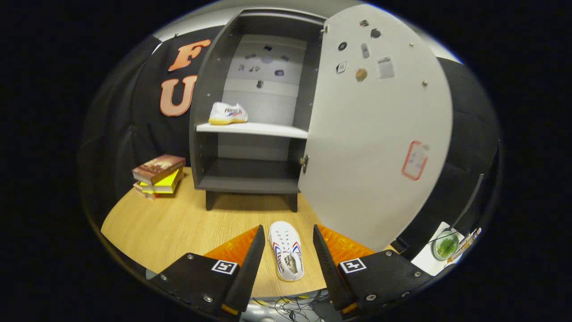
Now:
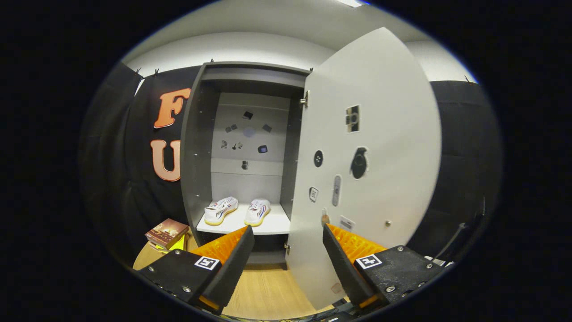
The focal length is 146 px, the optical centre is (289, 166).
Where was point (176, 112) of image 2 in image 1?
[193, 56]
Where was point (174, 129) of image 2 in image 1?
[187, 69]
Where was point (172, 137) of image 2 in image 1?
[185, 75]
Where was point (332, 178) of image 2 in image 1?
[358, 47]
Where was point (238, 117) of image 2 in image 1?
[258, 49]
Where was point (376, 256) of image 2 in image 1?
on the gripper
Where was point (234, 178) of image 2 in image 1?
[247, 96]
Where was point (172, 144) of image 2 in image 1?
[185, 79]
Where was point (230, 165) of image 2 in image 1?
[245, 84]
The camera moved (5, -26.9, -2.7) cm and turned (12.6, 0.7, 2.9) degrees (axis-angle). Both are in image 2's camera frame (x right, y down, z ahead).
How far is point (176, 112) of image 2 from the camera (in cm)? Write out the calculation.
In image 1: (193, 56)
Lens distortion: too large to triangulate
Depth ≈ 64.5 cm
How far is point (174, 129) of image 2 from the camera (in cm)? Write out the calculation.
In image 1: (187, 69)
Lens distortion: too large to triangulate
Depth ≈ 65.5 cm
